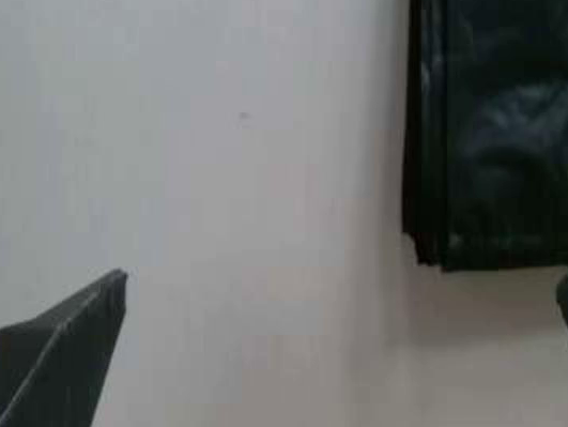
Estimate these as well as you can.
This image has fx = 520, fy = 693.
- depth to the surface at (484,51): 0.41 m
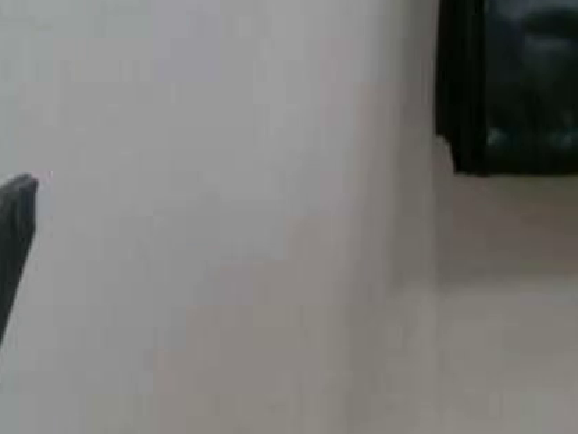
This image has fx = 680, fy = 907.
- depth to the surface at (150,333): 0.52 m
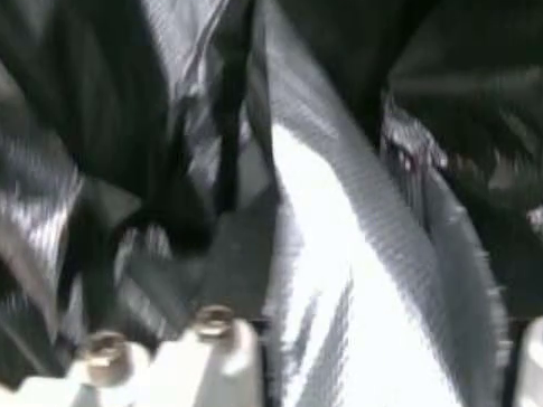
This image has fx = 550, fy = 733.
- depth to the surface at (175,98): 0.13 m
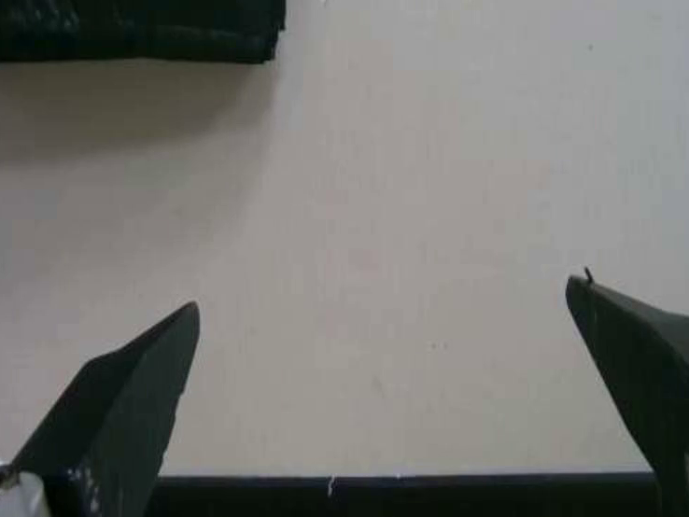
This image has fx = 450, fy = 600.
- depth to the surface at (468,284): 0.50 m
